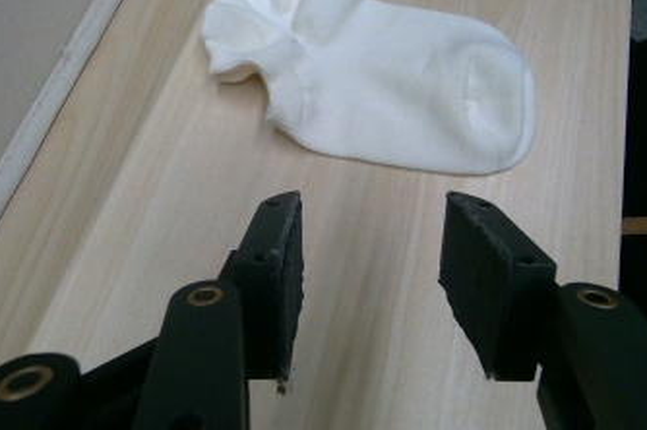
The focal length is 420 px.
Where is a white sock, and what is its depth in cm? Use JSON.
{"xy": [401, 82], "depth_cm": 18.7}
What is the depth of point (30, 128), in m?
0.17
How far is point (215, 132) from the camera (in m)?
0.18
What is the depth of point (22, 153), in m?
0.17
